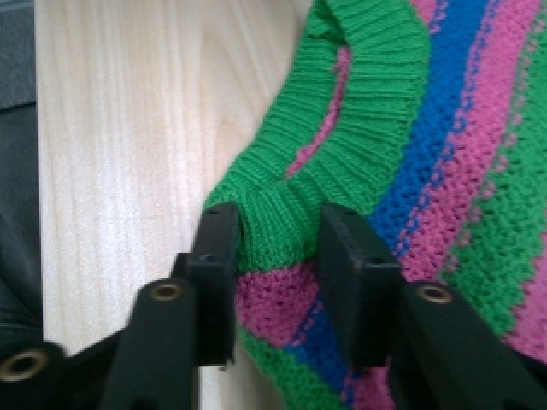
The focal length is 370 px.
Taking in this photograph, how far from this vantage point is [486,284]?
3.67 inches

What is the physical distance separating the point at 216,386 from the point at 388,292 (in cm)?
6.4

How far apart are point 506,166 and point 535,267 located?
1.05 inches

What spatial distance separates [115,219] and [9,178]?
0.15 metres

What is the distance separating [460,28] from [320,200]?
79mm

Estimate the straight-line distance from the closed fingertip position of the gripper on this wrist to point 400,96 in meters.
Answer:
0.06

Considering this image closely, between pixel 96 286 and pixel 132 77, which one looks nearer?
pixel 96 286

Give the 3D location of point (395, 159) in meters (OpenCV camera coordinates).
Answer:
(0.034, -0.013, 0.108)

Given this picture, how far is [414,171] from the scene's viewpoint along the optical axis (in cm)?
10.6

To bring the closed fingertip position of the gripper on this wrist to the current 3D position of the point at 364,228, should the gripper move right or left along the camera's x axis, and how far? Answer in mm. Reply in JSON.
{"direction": "right", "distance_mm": 21}

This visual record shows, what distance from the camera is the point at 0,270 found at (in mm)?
204

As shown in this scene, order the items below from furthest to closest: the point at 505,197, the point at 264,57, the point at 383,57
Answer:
1. the point at 264,57
2. the point at 383,57
3. the point at 505,197

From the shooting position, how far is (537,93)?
0.373 ft

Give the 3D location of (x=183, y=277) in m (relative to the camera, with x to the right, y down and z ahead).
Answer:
(-0.018, 0.015, 0.074)

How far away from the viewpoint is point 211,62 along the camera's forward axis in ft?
0.47

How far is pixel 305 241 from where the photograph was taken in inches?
3.64

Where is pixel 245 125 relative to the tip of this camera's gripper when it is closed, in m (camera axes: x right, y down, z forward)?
(-0.009, -0.035, 0.022)

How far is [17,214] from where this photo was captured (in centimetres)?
21.2

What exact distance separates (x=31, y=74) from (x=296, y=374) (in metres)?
1.11

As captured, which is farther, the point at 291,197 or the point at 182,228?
the point at 182,228

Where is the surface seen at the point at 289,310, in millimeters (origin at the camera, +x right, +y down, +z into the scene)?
(4, 25, 87)

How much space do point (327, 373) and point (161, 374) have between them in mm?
46

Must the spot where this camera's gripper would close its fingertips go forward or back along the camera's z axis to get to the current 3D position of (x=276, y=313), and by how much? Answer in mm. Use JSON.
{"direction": "back", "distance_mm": 25}

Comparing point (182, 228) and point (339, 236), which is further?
point (182, 228)

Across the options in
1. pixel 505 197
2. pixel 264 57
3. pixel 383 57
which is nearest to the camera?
pixel 505 197

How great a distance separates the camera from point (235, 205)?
0.10m

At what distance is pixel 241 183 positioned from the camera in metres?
0.10
